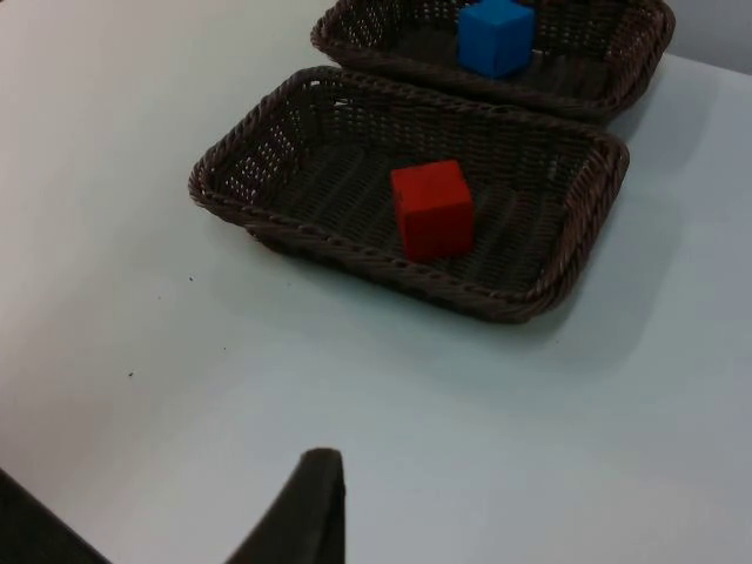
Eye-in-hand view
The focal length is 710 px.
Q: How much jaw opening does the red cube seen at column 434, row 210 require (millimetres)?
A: 55 millimetres.
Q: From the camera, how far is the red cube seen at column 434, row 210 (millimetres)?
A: 495 millimetres.
